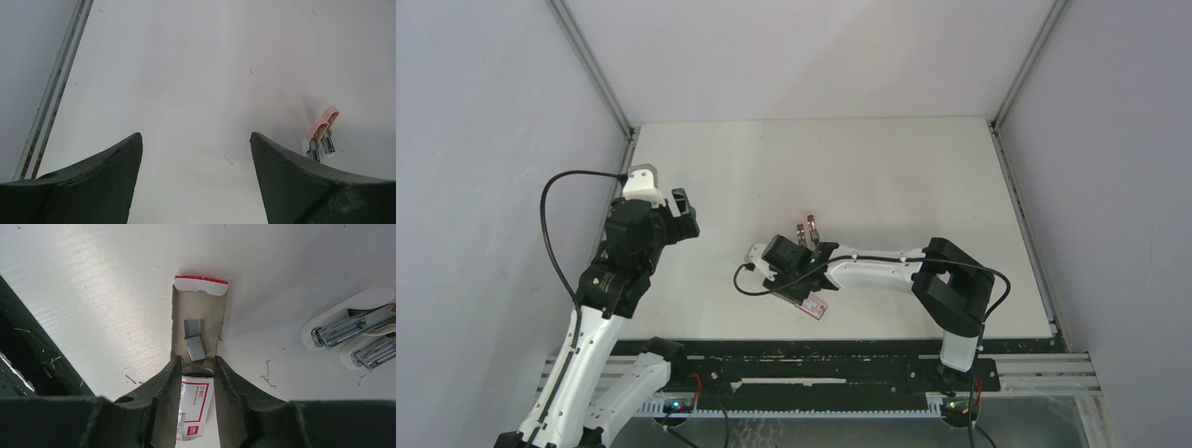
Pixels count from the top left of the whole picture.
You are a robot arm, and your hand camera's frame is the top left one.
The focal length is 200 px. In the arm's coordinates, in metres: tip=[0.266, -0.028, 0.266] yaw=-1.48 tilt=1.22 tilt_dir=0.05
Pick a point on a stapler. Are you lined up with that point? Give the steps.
Stapler: pixel (322, 133)
Spot straight below the gripper: (186, 166)
Offset right in the image ~ 0.265 m
Offset up in the image ~ 0.058 m
Image right, in the arm's axes = (cos(yaw), sin(yaw)) = (cos(-1.48), sin(-1.48)) = (0.091, -0.996)
Image up, in the arm's axes = (-sin(yaw), cos(yaw)) = (0.996, 0.091)
Move = offset right * image right + offset up * image up = 0.265 * (0.091, -0.996) + 0.058 * (0.996, 0.091) = (0.082, -0.259) m
Goal = tip + move = (0.266, -0.028) + (0.082, -0.259) = (0.348, -0.287) m
Distance to move = sqrt(0.082**2 + (-0.259)**2) = 0.272 m
Lined up (within 0.02 m)? 0.272 >= 0.02, so no
